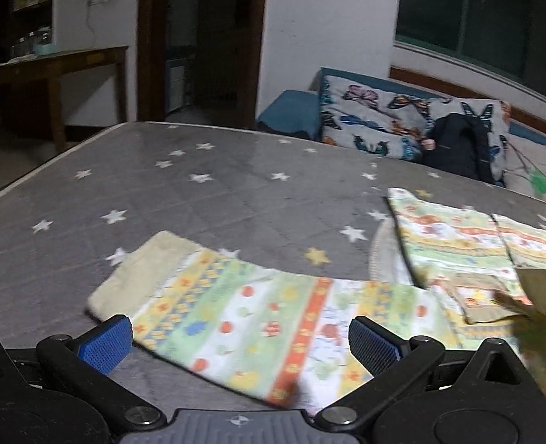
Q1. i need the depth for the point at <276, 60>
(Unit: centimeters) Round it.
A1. 190 centimeters.

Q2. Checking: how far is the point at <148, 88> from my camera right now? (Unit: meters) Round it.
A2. 2.14 meters.

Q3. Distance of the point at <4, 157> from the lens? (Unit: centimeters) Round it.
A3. 204 centimeters.

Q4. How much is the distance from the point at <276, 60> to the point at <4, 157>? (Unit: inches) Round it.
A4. 87 inches.

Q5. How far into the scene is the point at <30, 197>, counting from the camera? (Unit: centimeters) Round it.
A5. 31 centimeters.

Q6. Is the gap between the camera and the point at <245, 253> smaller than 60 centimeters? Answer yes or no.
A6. Yes.

